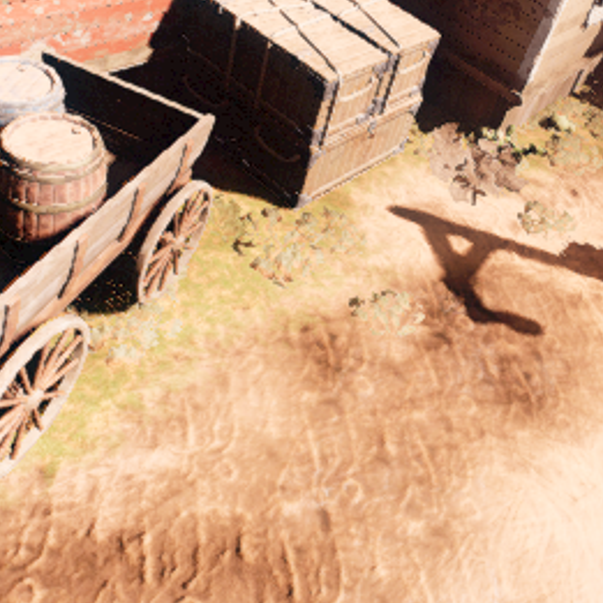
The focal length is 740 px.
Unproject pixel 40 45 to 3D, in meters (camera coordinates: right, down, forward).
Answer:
(-2.23, -2.27, 6.76)

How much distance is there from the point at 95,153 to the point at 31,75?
40.6 inches

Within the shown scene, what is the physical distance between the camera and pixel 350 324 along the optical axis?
753cm

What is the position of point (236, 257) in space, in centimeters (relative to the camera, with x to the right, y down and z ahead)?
(-60, -49, 783)

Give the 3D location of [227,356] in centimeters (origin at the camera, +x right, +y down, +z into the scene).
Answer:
(-58, 41, 706)

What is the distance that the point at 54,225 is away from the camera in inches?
220

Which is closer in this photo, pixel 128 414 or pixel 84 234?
pixel 84 234

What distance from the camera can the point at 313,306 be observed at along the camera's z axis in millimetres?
7594

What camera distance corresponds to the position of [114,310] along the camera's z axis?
706cm

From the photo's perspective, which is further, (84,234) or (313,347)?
(313,347)

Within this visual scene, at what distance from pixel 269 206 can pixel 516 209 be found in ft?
10.5

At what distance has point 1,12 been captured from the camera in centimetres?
676

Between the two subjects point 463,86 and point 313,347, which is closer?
point 313,347

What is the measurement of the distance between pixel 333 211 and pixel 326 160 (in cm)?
59

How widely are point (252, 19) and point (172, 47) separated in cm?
117

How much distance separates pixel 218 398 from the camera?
22.2ft

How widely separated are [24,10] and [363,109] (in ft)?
11.1

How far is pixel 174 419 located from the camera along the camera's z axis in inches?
260

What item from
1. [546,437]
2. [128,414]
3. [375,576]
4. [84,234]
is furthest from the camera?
[546,437]

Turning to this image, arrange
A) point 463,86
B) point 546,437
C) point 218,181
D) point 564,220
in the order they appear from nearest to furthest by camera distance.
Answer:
1. point 546,437
2. point 218,181
3. point 564,220
4. point 463,86

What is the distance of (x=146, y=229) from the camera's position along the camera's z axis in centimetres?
699

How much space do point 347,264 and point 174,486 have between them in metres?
2.80

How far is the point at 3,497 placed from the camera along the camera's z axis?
6028 mm
